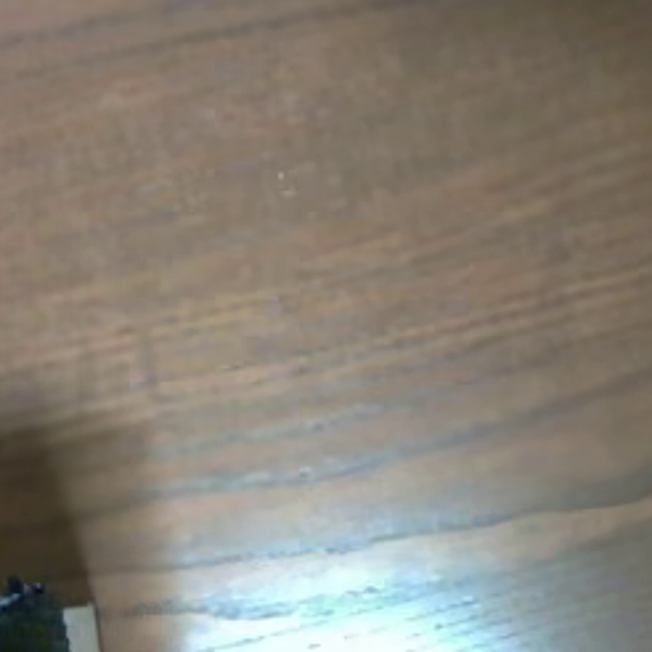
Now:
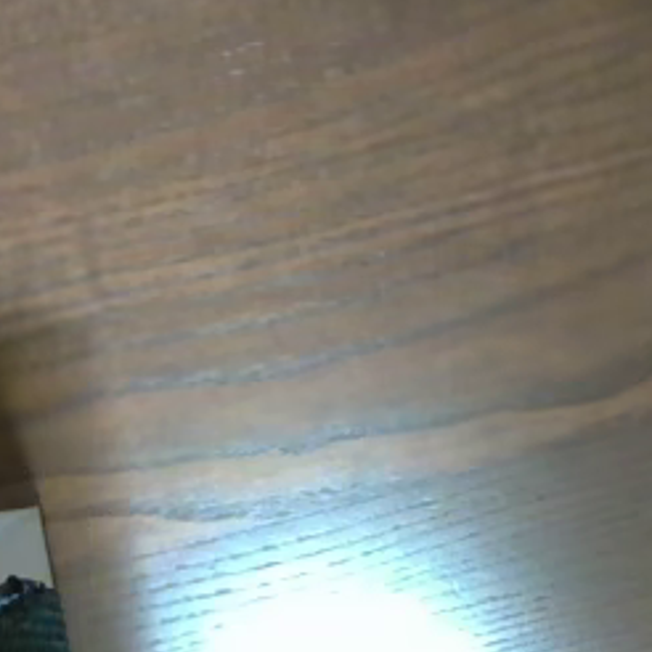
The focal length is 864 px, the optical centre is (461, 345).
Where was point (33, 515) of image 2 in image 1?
[87, 613]
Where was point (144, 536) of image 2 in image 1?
[193, 634]
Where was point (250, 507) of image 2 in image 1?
[296, 606]
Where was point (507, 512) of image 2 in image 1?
[547, 612]
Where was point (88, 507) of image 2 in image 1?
[141, 605]
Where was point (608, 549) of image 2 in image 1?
[647, 649]
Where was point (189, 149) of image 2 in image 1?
[244, 264]
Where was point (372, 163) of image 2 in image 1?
[416, 275]
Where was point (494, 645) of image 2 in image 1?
out of view
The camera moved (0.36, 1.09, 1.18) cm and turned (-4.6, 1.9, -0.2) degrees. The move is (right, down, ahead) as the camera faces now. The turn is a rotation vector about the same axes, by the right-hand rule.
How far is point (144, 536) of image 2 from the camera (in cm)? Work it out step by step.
In image 1: (193, 634)
Lens distortion: small
Corrected for the turn = (193, 634) rotated by (4.6, -1.9, 0.2) degrees = (167, 560)
Shift in y = 560 - 536 = 24 px
Pixels from centre = 560 - 345 = 215 px
Depth = (focal length * move down - pixels from centre * move ahead) / shift = (864 * 1.09 - 215 * 1.18) / 24 = (941.76 - 253.7) / 24 = 688.06 / 24 = 28.7 cm
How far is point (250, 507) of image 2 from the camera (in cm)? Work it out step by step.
In image 1: (296, 606)
Lens distortion: small
Corrected for the turn = (296, 606) rotated by (4.6, -1.9, 0.2) degrees = (269, 533)
Shift in y = 533 - 507 = 26 px
Pixels from centre = 533 - 345 = 188 px
Depth = (focal length * move down - pixels from centre * move ahead) / shift = (864 * 1.09 - 188 * 1.18) / 26 = (941.76 - 221.84) / 26 = 719.92 / 26 = 27.7 cm
